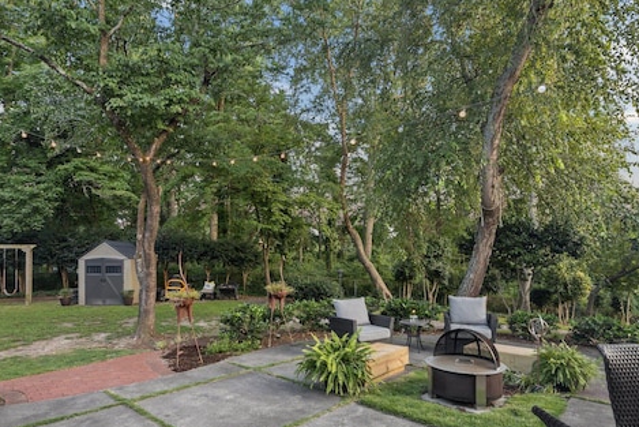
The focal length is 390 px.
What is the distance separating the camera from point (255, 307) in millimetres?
7259

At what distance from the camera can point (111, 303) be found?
1306cm

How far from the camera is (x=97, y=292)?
1308 centimetres

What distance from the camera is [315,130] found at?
12044 millimetres

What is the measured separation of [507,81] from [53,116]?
401 inches

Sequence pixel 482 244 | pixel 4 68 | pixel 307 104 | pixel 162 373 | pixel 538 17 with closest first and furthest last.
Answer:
pixel 162 373
pixel 538 17
pixel 482 244
pixel 307 104
pixel 4 68

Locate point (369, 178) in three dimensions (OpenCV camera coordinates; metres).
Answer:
(1.17, -0.80, 9.14)

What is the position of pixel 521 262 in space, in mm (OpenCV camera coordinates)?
(4645, 1151, 8958)

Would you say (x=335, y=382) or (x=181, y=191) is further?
(x=181, y=191)

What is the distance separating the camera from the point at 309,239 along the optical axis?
17.2 meters

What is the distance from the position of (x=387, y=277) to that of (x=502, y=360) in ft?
33.7

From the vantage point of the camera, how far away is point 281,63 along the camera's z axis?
1082 centimetres

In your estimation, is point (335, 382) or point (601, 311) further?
point (601, 311)

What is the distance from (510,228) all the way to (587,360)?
4.83m

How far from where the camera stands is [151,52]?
668 cm

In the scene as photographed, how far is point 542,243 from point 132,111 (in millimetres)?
8852

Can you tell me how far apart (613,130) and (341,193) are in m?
6.52

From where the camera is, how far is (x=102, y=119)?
26.8ft

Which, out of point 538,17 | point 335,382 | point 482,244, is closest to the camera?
point 335,382

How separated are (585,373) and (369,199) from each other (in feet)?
17.7

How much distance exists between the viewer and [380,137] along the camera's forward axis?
9662 millimetres

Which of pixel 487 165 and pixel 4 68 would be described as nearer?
pixel 487 165

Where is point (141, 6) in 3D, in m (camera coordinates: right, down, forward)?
(-3.40, -3.92, 7.63)
